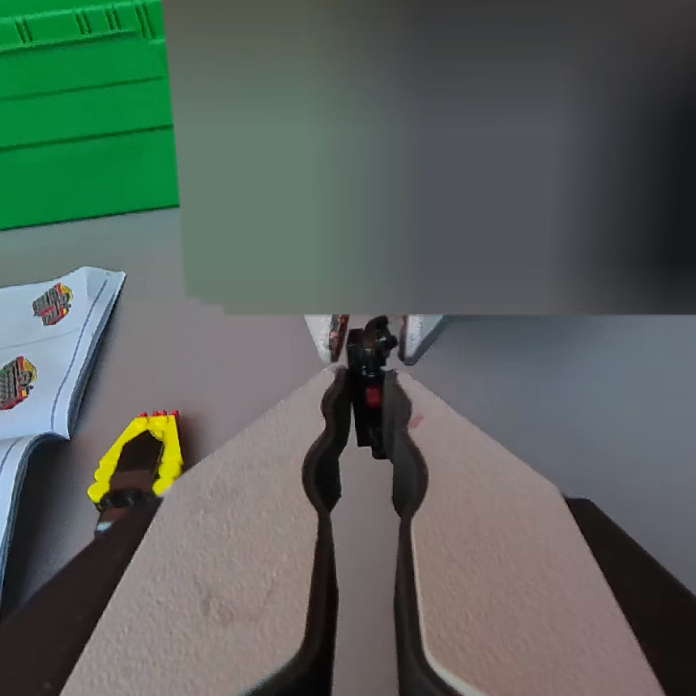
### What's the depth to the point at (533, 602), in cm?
That's 7.5 cm.

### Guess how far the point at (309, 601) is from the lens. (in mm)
I'd estimate 75 mm.

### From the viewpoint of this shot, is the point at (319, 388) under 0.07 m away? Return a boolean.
false

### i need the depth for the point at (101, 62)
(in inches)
14.8 in or so.

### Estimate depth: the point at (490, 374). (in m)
Looks like 0.276 m.

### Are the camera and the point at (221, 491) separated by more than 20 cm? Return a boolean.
false

